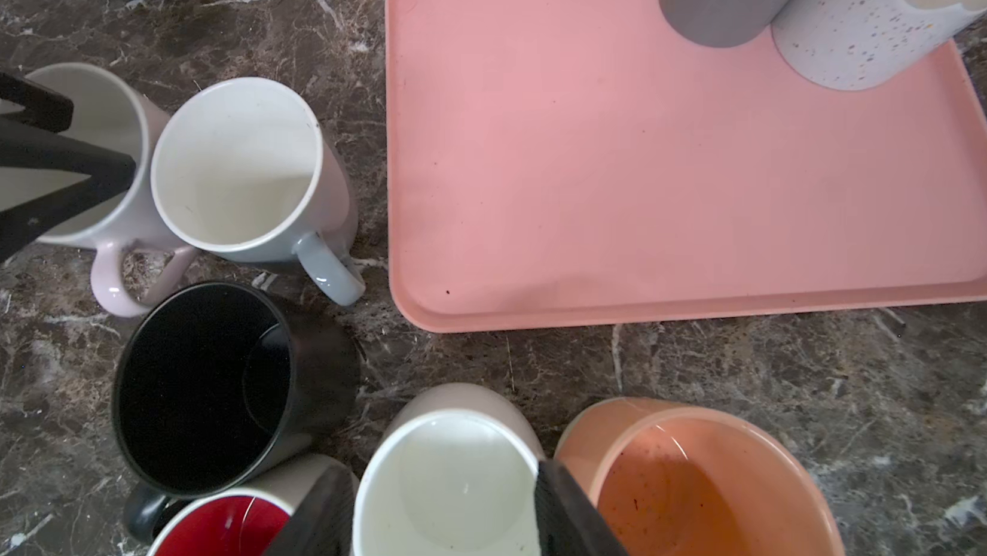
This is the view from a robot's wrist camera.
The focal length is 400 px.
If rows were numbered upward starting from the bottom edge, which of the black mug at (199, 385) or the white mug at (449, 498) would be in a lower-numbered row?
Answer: the white mug
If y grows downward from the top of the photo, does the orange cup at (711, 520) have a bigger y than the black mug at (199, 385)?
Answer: yes
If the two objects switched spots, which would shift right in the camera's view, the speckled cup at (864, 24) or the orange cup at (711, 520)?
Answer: the orange cup
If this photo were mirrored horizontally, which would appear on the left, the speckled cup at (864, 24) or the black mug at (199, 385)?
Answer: the speckled cup
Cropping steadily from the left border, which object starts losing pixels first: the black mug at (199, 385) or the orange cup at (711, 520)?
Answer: the black mug
